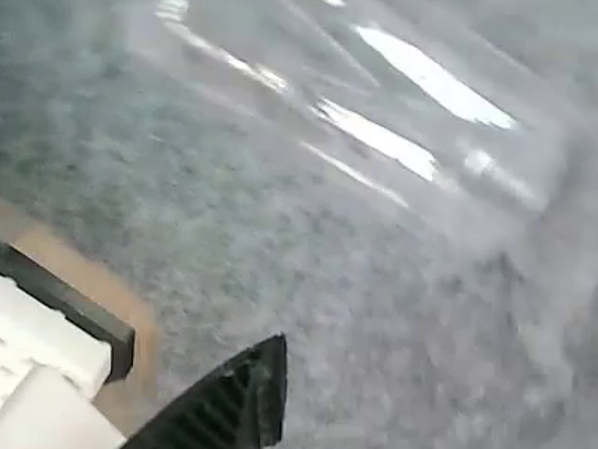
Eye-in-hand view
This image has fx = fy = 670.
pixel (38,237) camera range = 19.4 cm.
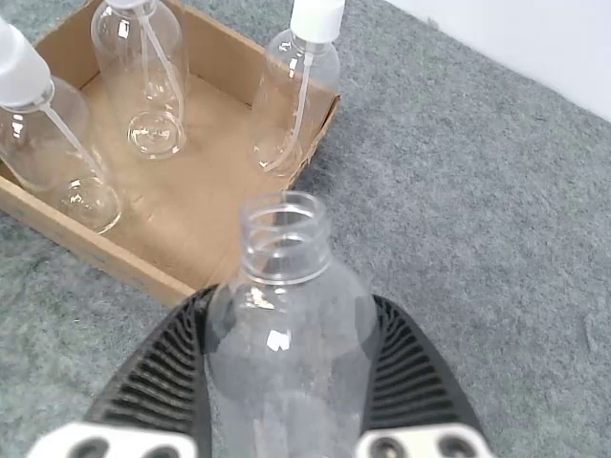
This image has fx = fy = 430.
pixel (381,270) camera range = 34.1 cm.
